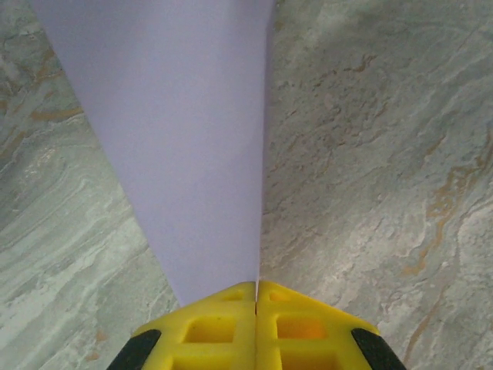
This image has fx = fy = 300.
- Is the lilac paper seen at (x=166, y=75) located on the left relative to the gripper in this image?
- yes
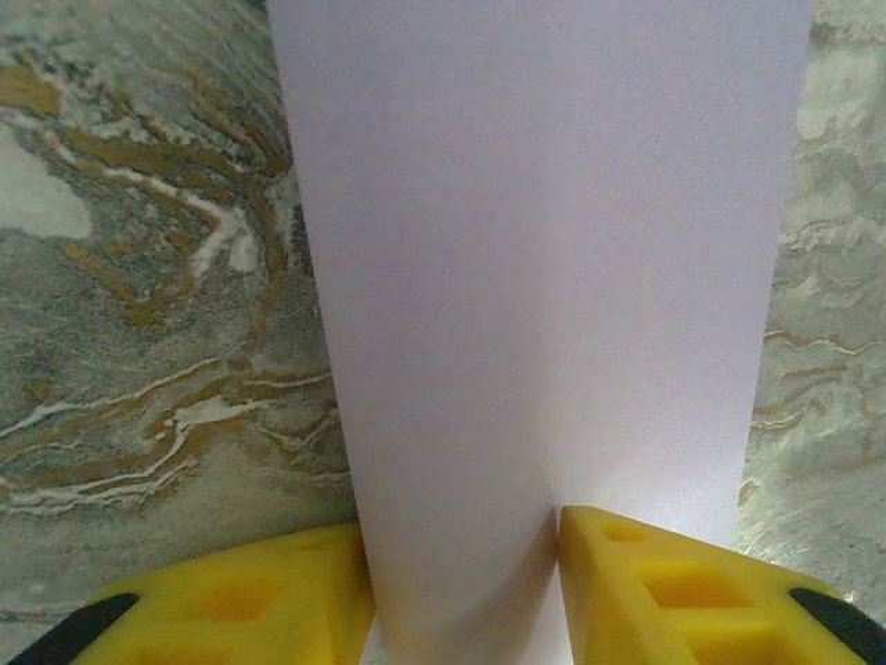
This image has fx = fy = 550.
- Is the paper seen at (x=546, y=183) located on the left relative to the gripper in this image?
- no
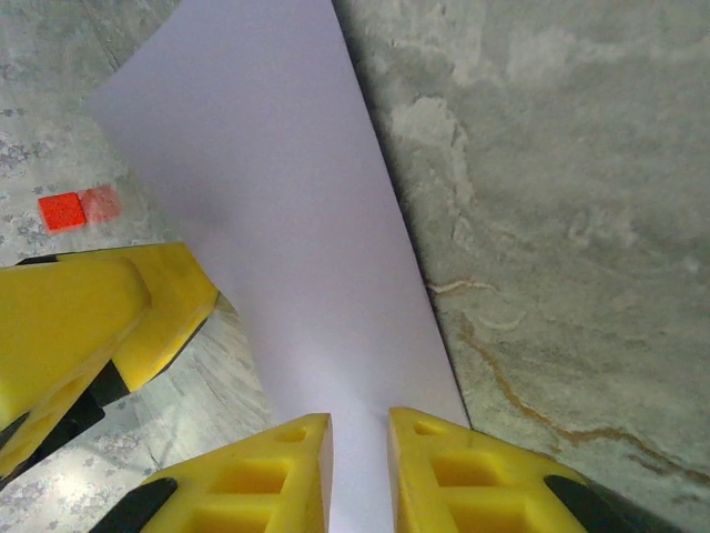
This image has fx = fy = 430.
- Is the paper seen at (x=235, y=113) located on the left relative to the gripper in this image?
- yes
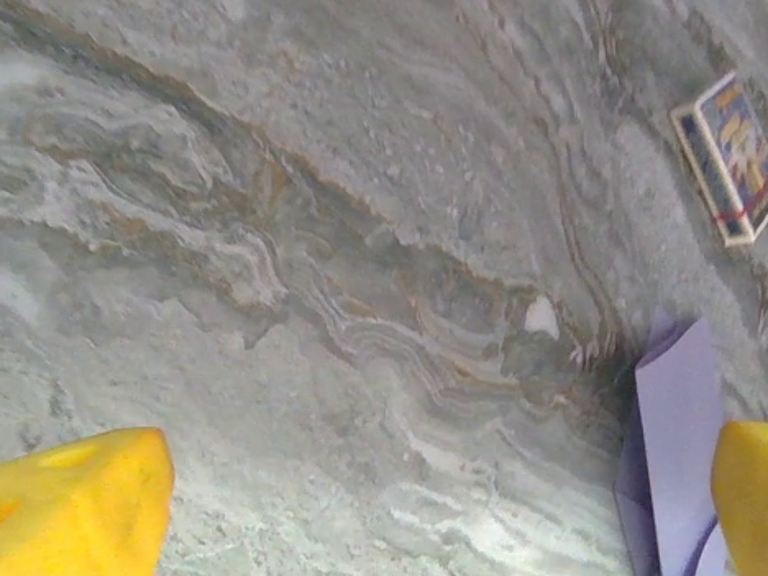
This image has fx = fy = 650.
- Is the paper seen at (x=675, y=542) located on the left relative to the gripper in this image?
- no
